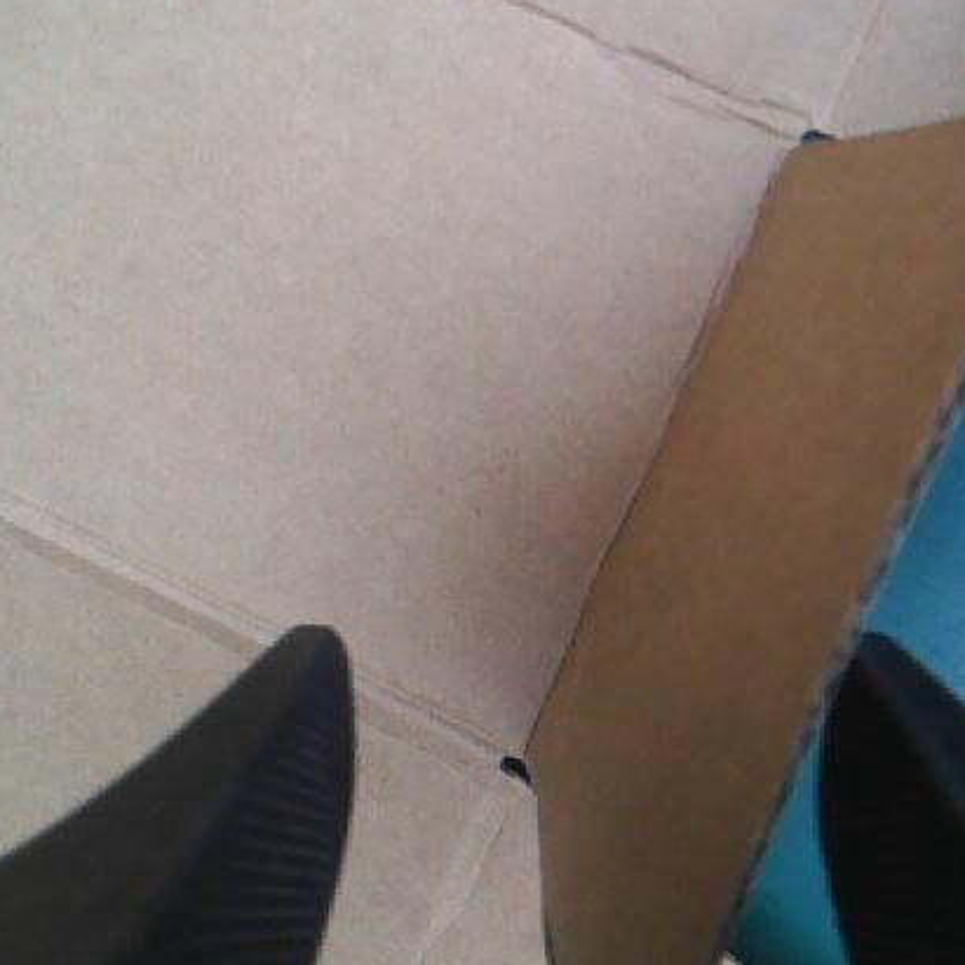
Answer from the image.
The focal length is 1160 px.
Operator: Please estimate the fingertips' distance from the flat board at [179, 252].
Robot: 10.1 cm
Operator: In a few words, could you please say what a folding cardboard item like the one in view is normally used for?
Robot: Packing, storing or shipping things
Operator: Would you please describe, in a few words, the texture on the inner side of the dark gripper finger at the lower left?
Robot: Fine parallel ridges
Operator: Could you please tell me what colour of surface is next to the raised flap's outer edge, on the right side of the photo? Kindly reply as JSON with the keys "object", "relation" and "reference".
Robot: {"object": "blue surface", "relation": "next to", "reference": "raised flap"}
